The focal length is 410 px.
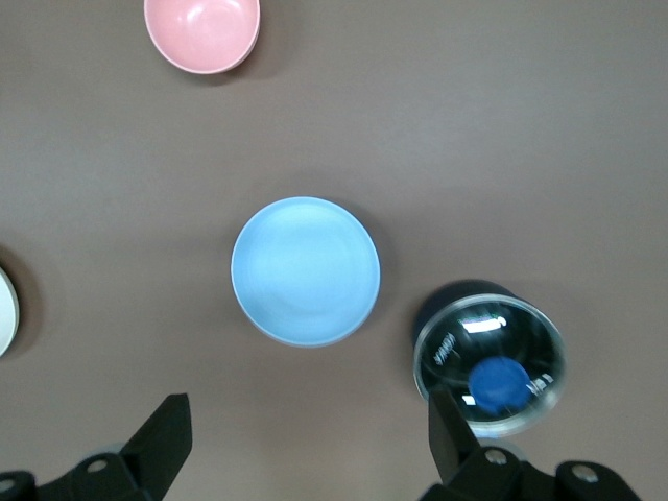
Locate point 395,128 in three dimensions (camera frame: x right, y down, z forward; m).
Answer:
(0.074, -0.157, 0.514)

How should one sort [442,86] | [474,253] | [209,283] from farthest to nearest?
[209,283]
[474,253]
[442,86]

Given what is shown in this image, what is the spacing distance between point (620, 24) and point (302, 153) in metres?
0.41

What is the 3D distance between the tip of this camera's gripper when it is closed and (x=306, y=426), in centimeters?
48.5

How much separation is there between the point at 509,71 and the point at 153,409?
0.69m

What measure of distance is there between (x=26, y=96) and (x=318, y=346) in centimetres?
53.4

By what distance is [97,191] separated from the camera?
0.57m

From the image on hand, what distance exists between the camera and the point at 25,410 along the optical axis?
2.127 ft

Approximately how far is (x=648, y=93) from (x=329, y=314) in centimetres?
47.7

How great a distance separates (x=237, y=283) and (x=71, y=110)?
332 millimetres

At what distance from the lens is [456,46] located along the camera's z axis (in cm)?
48.9

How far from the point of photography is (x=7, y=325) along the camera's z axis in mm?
598

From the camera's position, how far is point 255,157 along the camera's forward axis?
0.54m

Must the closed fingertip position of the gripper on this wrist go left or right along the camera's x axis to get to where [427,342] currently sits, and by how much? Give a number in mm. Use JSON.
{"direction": "right", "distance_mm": 119}

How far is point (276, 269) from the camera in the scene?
1.817ft

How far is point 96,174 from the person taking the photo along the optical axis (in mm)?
565

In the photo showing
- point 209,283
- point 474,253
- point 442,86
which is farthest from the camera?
point 209,283

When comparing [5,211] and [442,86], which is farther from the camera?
[5,211]

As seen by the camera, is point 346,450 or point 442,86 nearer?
point 442,86

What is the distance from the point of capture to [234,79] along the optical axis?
523 mm

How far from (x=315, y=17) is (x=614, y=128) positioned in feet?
1.28

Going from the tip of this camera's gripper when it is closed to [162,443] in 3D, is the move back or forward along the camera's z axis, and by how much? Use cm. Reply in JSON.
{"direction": "back", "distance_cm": 4.0}

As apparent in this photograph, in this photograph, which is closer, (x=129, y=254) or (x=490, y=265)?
(x=490, y=265)

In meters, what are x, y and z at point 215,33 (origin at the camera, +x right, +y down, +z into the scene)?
(-0.154, -0.278, 0.511)

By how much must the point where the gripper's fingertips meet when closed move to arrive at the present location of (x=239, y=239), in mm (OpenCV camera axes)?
(-118, -76, 371)

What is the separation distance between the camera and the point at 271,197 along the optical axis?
54.7 centimetres

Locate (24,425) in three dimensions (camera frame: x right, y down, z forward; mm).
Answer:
(-509, 283, 654)
